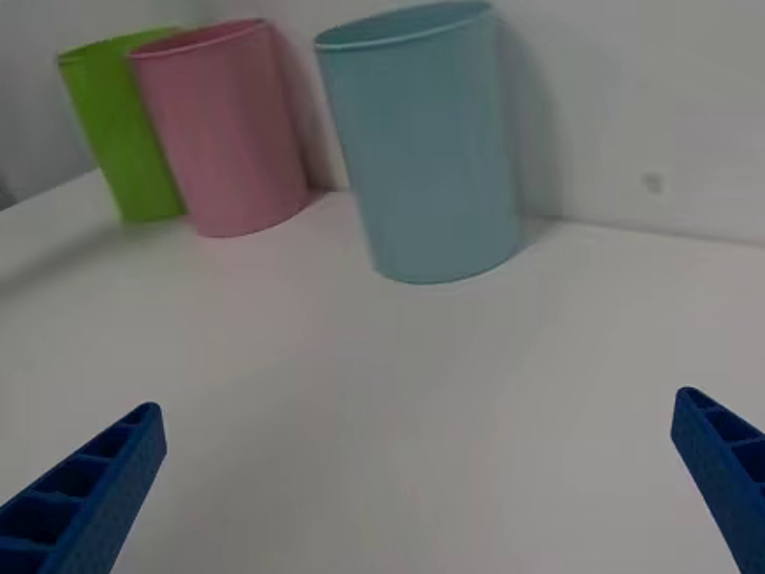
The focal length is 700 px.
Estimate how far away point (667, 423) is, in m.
0.407
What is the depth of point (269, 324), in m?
0.594
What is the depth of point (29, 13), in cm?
110.8
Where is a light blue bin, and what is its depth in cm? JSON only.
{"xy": [422, 145], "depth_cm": 53.4}
